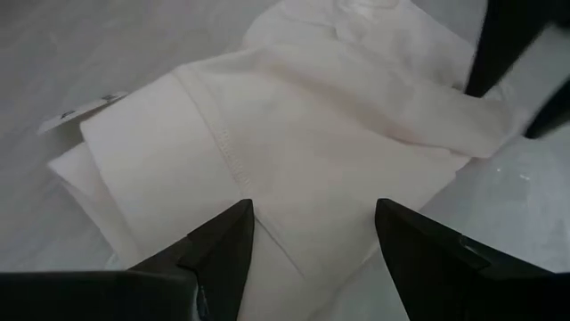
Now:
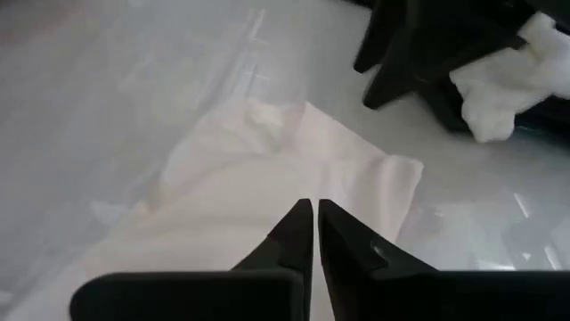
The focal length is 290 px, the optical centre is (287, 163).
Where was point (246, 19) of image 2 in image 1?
out of view
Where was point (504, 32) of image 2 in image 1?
moved
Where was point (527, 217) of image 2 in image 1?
out of view
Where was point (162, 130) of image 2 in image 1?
[236, 18]
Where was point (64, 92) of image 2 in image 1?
out of view
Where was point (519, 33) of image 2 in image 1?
moved
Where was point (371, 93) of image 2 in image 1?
moved
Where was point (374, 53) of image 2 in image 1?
out of view
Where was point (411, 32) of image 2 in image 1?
out of view
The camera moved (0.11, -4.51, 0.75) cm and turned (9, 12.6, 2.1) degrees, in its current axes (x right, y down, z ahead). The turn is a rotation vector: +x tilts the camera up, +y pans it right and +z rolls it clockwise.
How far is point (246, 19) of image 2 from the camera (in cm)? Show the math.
In image 1: out of view, so can't triangulate
Estimated depth ≈ 33.2 cm
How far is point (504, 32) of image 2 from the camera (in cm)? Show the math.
In image 1: it moved, so can't triangulate
Estimated depth ≈ 13.4 cm
